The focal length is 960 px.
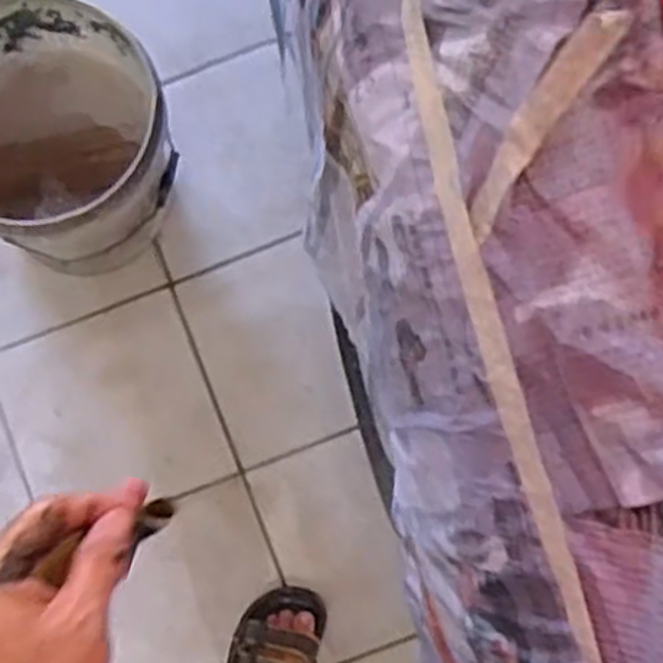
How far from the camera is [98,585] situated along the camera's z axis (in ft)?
1.47

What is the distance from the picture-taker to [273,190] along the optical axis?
4.650 ft

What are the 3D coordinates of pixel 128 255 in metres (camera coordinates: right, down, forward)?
(-0.296, -0.108, 1.383)

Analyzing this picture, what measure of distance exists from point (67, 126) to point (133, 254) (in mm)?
260

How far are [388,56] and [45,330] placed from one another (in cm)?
94.2

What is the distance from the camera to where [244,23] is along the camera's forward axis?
56.94 inches

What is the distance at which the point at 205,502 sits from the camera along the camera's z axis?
1344 millimetres

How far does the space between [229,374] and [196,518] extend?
0.21m

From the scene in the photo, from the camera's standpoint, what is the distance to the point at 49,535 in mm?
458

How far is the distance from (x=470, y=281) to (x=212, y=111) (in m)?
0.98

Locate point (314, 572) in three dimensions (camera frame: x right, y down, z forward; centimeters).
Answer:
(-2.5, 34.0, 134.0)

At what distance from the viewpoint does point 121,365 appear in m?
1.37

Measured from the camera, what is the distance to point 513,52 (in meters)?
0.50

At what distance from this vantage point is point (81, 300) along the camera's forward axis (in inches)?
54.43

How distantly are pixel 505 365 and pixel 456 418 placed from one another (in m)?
0.06

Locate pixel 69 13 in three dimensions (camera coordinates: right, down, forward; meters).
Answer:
(-0.332, -0.399, 1.212)

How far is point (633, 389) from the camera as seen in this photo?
0.47 metres
